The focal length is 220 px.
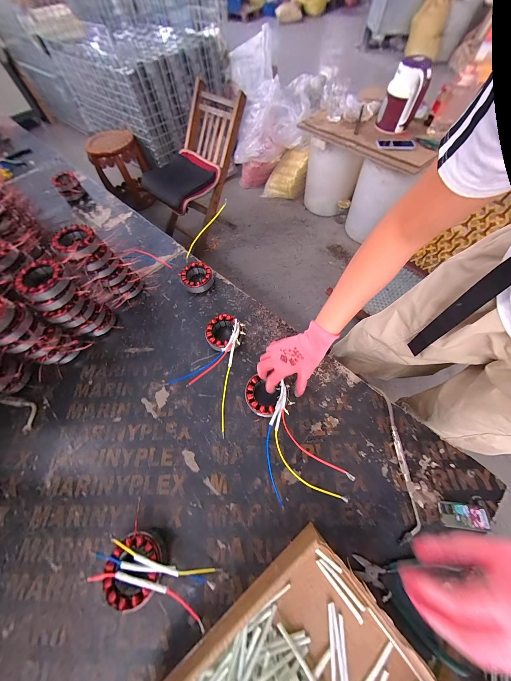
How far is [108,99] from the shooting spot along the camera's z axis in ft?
4.494

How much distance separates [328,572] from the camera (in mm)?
336

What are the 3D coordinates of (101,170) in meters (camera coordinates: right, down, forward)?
(-1.003, -1.109, 1.444)

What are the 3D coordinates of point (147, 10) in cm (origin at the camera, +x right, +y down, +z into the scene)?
(-67.0, -204.6, 137.0)

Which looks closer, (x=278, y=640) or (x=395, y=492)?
(x=278, y=640)

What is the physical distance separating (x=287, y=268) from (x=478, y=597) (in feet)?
4.495

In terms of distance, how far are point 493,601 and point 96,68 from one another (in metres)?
2.360

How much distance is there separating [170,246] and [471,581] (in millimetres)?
861

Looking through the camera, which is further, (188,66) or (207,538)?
(188,66)

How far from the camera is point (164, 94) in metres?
1.269

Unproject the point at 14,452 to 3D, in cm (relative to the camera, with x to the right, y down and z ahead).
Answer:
(-49.9, 23.2, 45.8)

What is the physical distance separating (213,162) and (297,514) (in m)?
1.552

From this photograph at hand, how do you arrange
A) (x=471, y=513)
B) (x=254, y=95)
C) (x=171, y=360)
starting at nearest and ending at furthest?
(x=471, y=513) < (x=171, y=360) < (x=254, y=95)

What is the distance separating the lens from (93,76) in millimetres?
1324

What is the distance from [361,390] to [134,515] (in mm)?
492

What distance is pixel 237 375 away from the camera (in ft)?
1.658

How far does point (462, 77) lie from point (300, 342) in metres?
1.390

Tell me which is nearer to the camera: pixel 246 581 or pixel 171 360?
pixel 246 581

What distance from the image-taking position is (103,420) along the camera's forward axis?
0.477m

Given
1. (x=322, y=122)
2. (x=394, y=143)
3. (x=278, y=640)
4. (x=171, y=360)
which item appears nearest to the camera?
(x=278, y=640)

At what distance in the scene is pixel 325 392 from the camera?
47.4cm

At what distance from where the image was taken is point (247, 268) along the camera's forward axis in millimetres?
1376

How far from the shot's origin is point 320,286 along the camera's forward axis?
128.8cm
